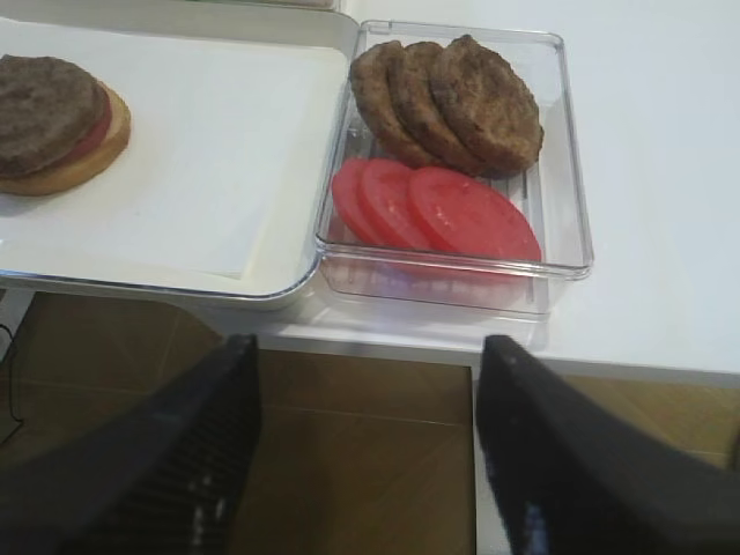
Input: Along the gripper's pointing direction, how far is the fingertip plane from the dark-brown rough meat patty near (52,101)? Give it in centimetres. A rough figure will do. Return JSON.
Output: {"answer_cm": 24}
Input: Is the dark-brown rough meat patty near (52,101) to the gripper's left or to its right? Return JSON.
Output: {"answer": "left"}
